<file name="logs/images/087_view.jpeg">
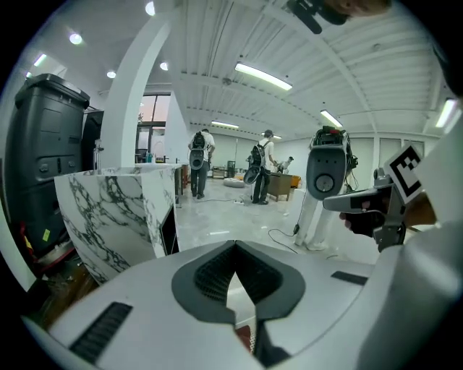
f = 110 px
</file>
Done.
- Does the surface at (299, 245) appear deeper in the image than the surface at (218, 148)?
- no
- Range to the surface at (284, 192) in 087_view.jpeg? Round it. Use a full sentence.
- From the look of it, the surface at (284, 192) in 087_view.jpeg is 2.9 metres from the camera.
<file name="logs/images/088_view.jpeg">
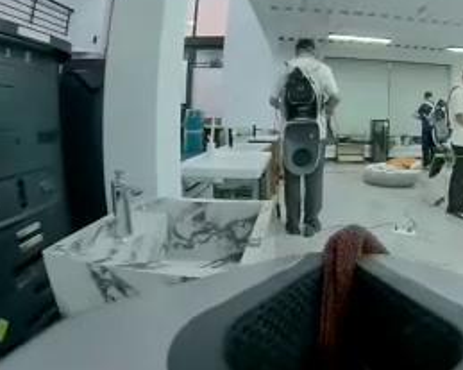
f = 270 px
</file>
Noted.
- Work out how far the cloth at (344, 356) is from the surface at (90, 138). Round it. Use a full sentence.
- The direct distance between the cloth at (344, 356) and the surface at (90, 138) works out to 1.3 metres.
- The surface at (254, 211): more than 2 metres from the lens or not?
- no
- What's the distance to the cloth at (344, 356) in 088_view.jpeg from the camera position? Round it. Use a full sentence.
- The cloth at (344, 356) in 088_view.jpeg sits 0.1 metres from the camera.
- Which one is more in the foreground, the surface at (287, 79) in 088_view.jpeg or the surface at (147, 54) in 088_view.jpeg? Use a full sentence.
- The surface at (287, 79) in 088_view.jpeg and the surface at (147, 54) in 088_view.jpeg differ in depth, and the closer of them is the surface at (147, 54) in 088_view.jpeg.
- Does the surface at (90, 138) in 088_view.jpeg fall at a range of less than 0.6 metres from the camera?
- no
